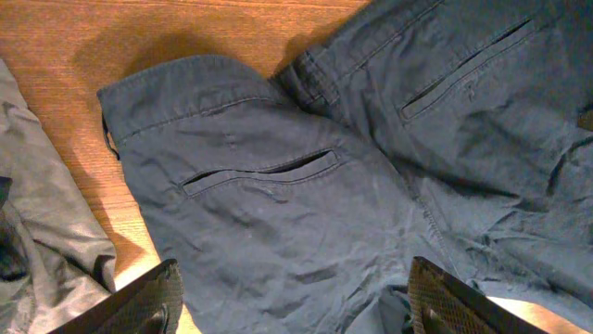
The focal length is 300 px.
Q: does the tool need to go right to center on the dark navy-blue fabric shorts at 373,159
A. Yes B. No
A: A
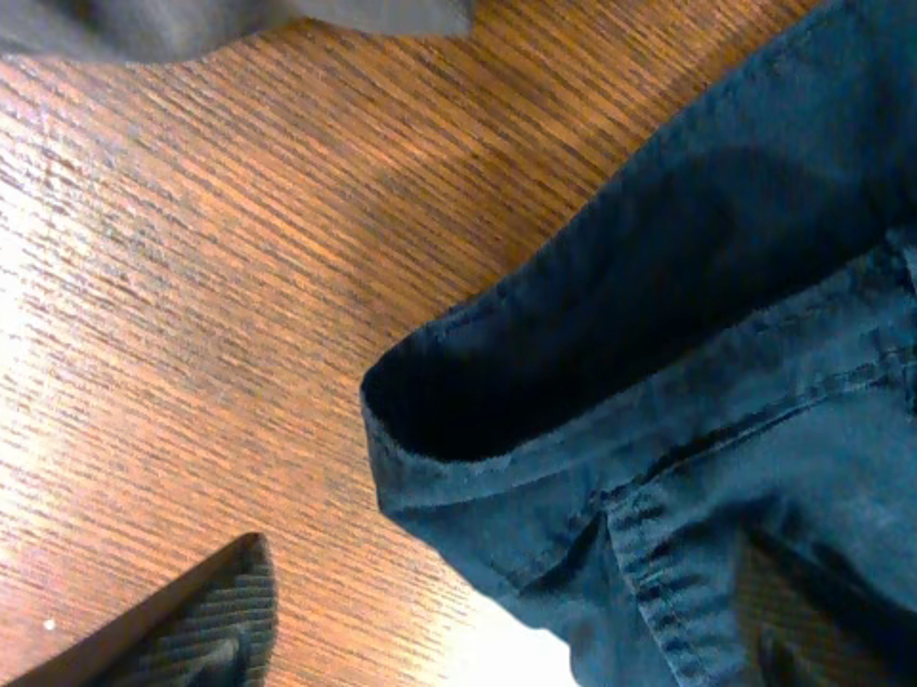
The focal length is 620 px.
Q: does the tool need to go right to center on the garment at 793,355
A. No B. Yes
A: B
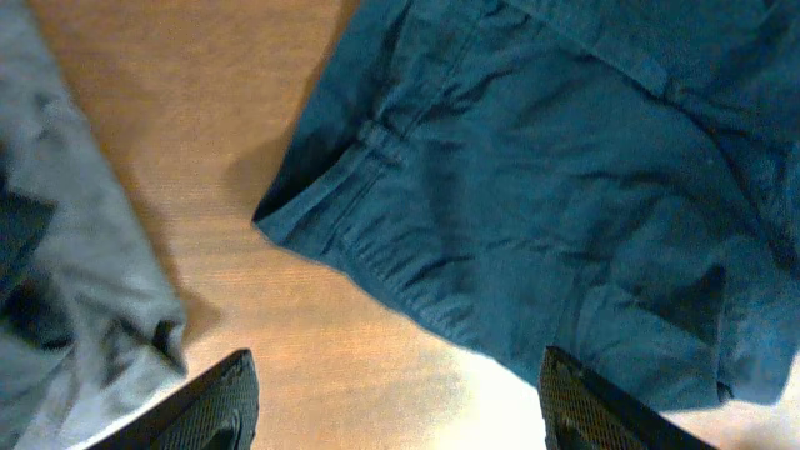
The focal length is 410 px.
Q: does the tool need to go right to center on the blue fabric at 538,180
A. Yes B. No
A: A
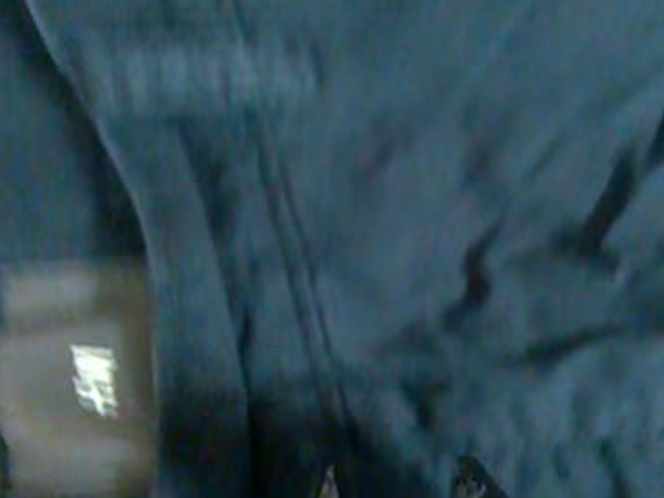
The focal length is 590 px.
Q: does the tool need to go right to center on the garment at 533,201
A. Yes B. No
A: A
